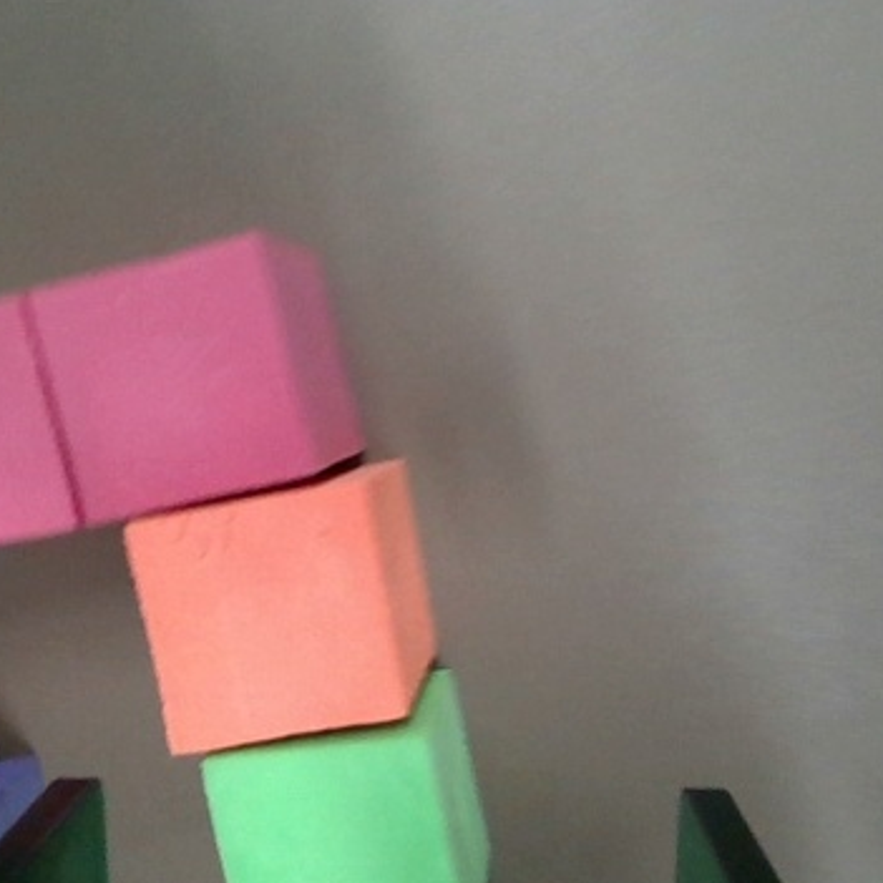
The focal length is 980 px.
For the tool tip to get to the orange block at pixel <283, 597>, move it 0.031 m to the left, 0.025 m up and 0.073 m forward.
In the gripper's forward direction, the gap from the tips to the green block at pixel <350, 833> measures 0.070 m.
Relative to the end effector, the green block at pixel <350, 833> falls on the left.
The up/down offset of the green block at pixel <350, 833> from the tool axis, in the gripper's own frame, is 0.033 m down.
